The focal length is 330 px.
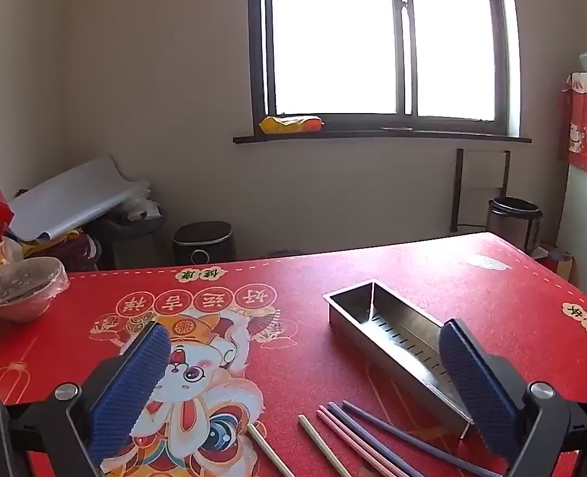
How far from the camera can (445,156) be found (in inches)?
56.21

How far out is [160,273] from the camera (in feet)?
2.116

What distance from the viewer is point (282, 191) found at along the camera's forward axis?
137.2 centimetres

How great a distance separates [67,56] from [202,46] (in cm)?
62.6

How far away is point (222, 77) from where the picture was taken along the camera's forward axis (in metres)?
1.192

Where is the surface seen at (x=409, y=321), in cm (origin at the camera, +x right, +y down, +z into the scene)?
(16.4, 11.9, 44.2)

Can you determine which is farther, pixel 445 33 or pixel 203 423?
pixel 445 33

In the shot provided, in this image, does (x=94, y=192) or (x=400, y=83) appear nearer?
(x=94, y=192)

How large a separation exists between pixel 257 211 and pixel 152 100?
645 millimetres

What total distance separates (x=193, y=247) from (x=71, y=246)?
0.462 metres

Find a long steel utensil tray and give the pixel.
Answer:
(376, 327)

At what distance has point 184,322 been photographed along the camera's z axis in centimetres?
49.2

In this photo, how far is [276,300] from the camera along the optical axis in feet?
1.801

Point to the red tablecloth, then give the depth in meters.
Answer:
[282, 277], 0.622 meters

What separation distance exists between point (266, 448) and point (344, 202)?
1231 mm

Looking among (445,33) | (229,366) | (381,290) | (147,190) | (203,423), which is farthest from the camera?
(445,33)

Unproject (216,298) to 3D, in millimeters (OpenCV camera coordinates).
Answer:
(-134, 104, 558)

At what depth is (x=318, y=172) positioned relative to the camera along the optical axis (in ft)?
4.487

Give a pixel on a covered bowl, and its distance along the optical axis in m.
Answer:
(21,289), 0.441 m

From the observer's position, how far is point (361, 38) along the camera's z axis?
1308 millimetres
